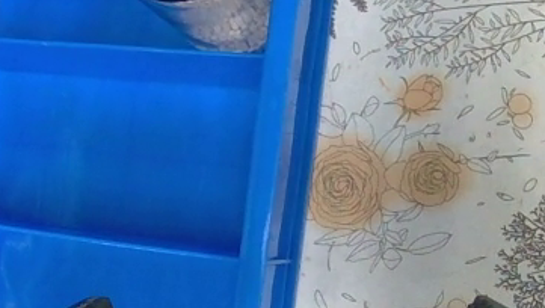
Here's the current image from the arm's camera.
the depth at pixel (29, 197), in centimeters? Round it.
35
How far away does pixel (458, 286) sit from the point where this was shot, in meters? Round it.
0.30
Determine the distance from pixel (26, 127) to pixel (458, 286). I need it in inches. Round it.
9
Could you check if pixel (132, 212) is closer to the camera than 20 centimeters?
no
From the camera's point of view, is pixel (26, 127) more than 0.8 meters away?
no
